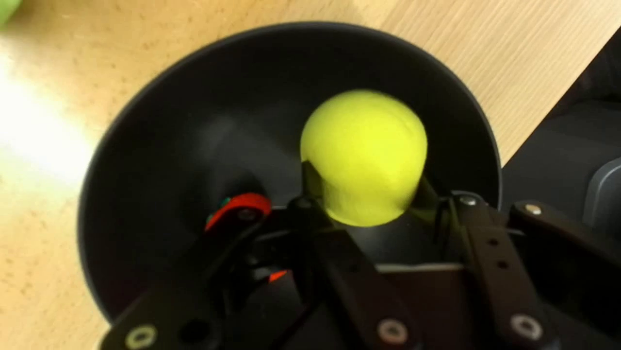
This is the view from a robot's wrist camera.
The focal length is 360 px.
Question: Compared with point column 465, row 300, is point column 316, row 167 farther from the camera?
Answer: Yes

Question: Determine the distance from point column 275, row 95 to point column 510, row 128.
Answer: ~148 mm

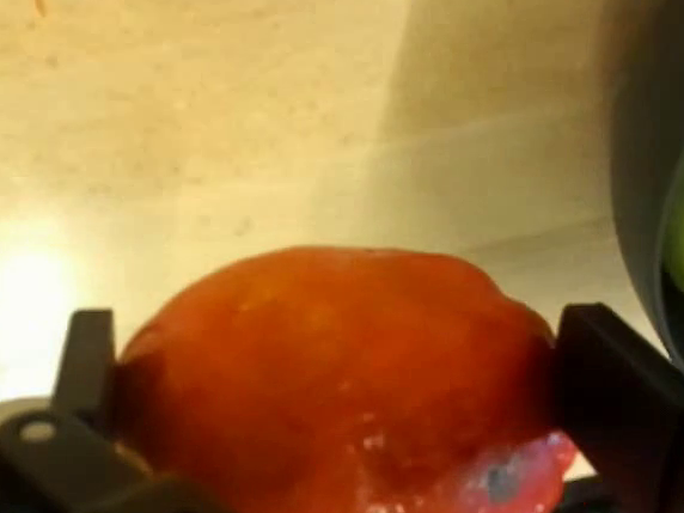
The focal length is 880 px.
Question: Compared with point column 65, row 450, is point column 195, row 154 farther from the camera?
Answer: Yes

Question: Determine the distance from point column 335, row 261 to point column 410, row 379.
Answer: ~26 mm

